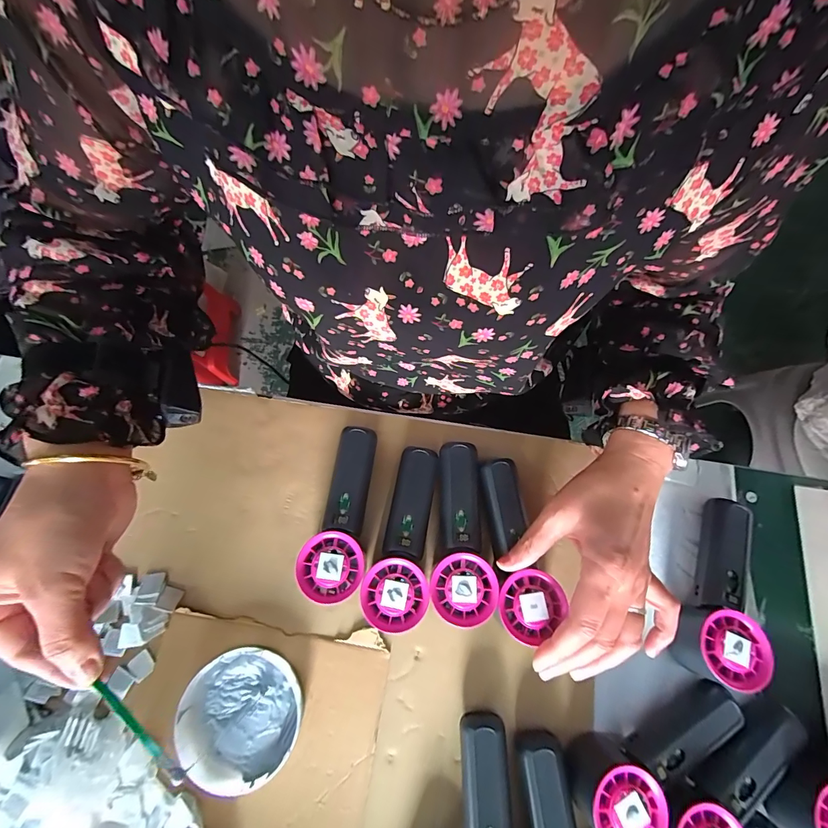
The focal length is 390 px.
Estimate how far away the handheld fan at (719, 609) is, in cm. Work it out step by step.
Opposite edges: (744, 505), (703, 679)
Actual size ≈ 16.0 cm
Apparent size = √((744 - 703)² + (679 - 505)²) = 179 px
Distance = focal length × actual size / apparent size = 390 × 16.0 / 179 = 34.9 cm
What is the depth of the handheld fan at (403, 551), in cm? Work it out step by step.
Opposite edges: (406, 447), (396, 633)
Actual size ≈ 17.3 cm
Apparent size = √((406 - 396)² + (633 - 447)²) = 186 px
Distance = focal length × actual size / apparent size = 390 × 17.3 / 186 = 36.3 cm
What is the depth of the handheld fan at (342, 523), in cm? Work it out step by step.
Opposite edges: (376, 433), (315, 603)
Actual size ≈ 17.0 cm
Apparent size = √((376 - 315)² + (603 - 433)²) = 181 px
Distance = focal length × actual size / apparent size = 390 × 17.0 / 181 = 36.6 cm
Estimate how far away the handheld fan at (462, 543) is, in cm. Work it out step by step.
Opposite edges: (464, 442), (464, 628)
Actual size ≈ 17.4 cm
Apparent size = 628 - 442 = 186 px
Distance = focal length × actual size / apparent size = 390 × 17.4 / 186 = 36.5 cm
